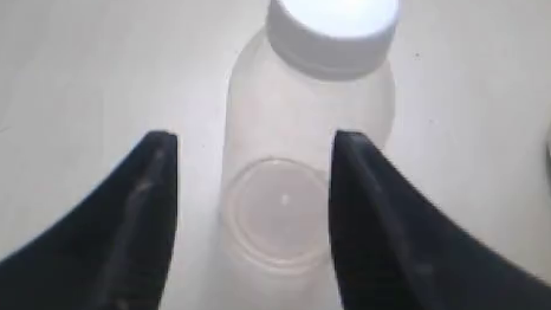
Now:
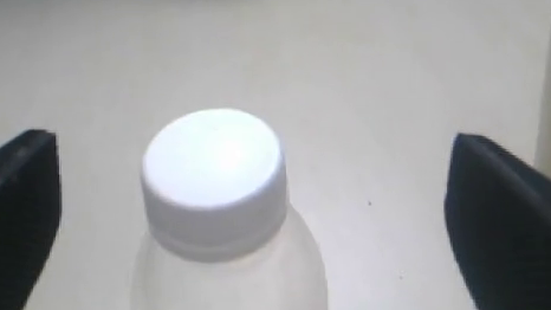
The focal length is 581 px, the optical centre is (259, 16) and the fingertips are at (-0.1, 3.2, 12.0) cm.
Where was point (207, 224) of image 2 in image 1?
[324, 48]
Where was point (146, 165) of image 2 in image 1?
out of view
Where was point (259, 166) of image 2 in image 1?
[378, 14]
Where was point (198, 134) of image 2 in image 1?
out of view
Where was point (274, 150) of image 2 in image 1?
[393, 4]
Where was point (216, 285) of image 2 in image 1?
[313, 95]
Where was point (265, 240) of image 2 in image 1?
[364, 73]
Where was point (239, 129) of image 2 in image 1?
out of view
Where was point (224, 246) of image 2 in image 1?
[330, 69]
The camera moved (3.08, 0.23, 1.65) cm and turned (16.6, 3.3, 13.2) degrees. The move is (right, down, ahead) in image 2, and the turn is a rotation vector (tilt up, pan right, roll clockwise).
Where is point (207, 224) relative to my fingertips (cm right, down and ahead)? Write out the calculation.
Same point in image 1: (324, 48)
Lens distortion: small
Without the rotation = (324, 48) rotated by (-16.6, -3.3, -13.2) degrees = (319, 209)
Parallax in x = 319 - 207 = 112 px
Pixels from centre = 319 - 259 = 60 px
Depth = (focal length × move right - pixels from centre × move ahead) / parallax = (581 × 3.08 - 60 × 1.65) / 112 = (1789.48 - 99) / 112 = 1690.48 / 112 = 15.1 cm
Right of the camera = (x - centre x) × depth / focal length = (207 - 259) × 15.1 / 581 = -1.4 cm
Down from the camera = (y - centre y) × depth / focal length = (224 - 16) × 15.1 / 581 = 5.4 cm
From the fingertips = (right, down, depth) - fingertips = (-1.4, 5.4, 15.1) - (-0.1, 3.2, 12.0) = (-1.3, 2.2, 3.1) cm
Between the fingers? no
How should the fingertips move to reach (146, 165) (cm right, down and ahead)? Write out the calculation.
Same point in image 1: out of view, so can't triangulate
Estimated depth ≈ 16.1 cm
Right of the camera = (x - centre x) × depth / focal length = (146 - 259) × 16.1 / 581 = -3.1 cm
Down from the camera = (y - centre y) × depth / focal length = (165 - 16) × 16.1 / 581 = 4.1 cm
From the fingertips = (right, down, depth) - fingertips = (-3.1, 4.1, 16.1) - (-0.1, 3.2, 12.0) = (-3.0, 0.9, 4.1) cm
Between the fingers? no
